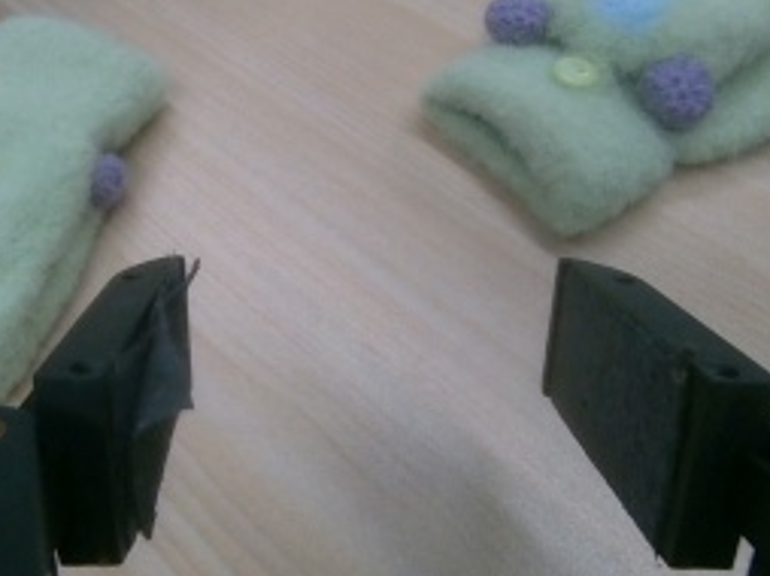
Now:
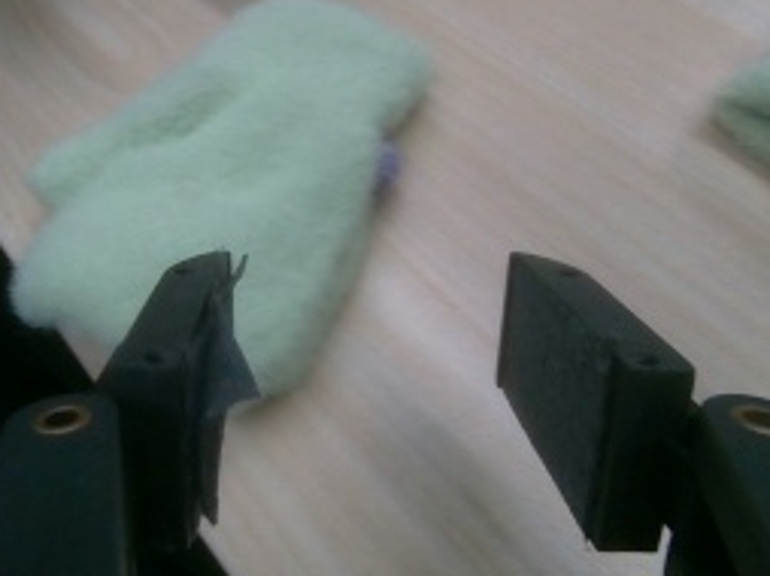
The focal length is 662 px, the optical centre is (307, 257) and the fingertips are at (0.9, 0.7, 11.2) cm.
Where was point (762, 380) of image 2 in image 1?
[442, 351]
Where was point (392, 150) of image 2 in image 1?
[116, 161]
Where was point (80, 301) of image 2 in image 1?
out of view
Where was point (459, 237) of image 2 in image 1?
[184, 242]
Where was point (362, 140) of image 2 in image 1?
[74, 153]
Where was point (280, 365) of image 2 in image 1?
out of view
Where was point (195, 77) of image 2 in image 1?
out of view
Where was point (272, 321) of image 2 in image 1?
out of view
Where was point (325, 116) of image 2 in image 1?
[42, 132]
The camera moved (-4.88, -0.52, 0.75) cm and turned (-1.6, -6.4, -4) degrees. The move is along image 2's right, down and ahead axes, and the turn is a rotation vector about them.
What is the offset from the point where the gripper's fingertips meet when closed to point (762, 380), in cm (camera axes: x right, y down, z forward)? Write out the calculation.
In image 1: (442, 351)
Lens distortion: small
Corrected for the turn = (442, 351) rotated by (1.6, 6.4, 4) degrees = (514, 347)
Disparity in x = 514 − 762 = -248 px
Pixels from centre = 514 − 307 = 207 px
Depth = (focal length × move right − pixels from centre × move ahead) / disparity = (662 × (-4.88) − 207 × 0.75) / (-248) = (-3230.56 − 155.25) / (-248) = -3385.81 / (-248) = 13.7 cm
Right of the camera ≈ 9.6 cm
Down from the camera ≈ 2.6 cm
Offset = (right, down, depth) − fingertips = (9.6, 2.6, 13.7) − (0.9, 0.7, 11.2) = (8.7, 1.9, 2.5) cm
Is that point where the fingertips would close? no
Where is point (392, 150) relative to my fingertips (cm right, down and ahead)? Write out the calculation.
In image 1: (116, 161)
Lens distortion: small
Corrected for the turn = (116, 161) rotated by (1.6, 6.4, 4) degrees = (201, 134)
Disparity in x = 201 − 392 = -191 px
Pixels from centre = 201 − 307 = -106 px
Depth = (focal length × move right − pixels from centre × move ahead) / disparity = (662 × (-4.88) − (-106) × 0.75) / (-191) = (-3230.56 − (-79.5)) / (-191) = -3151.06 / (-191) = 16.5 cm
Right of the camera = (x − centre x) × depth / focal length = (392 − 307) × 16.5 / 662 = 2.1 cm
Down from the camera = (y − centre y) × depth / focal length = (150 − 257) × 16.5 / 662 = -2.7 cm
Offset = (right, down, depth) − fingertips = (2.1, -2.7, 16.5) − (0.9, 0.7, 11.2) = (1.2, -3.4, 5.3) cm
Is that point where the fingertips would close? no
